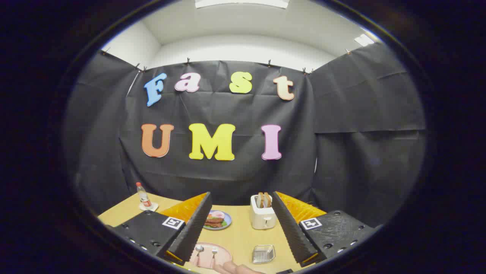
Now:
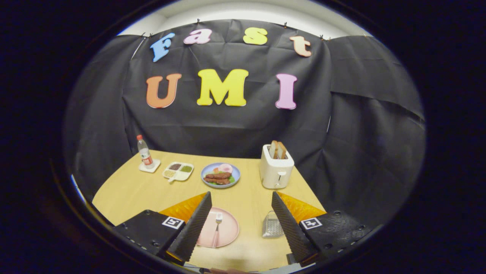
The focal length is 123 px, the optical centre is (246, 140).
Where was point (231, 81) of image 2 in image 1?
[219, 136]
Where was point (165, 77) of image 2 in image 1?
[159, 126]
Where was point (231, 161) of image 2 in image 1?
[222, 208]
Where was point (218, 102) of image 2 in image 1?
[209, 157]
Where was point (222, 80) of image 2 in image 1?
[211, 136]
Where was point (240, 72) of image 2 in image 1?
[227, 127]
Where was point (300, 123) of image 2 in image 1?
[288, 169]
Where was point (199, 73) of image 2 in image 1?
[190, 127]
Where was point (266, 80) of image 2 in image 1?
[252, 133]
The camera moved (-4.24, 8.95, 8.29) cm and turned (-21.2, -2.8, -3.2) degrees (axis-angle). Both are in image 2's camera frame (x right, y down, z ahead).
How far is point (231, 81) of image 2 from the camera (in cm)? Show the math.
Match in image 1: (219, 136)
Lens distortion: too large to triangulate
Estimated depth ≈ 72.5 cm
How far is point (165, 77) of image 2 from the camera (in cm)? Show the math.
Match in image 1: (159, 126)
Lens distortion: too large to triangulate
Estimated depth ≈ 62.9 cm
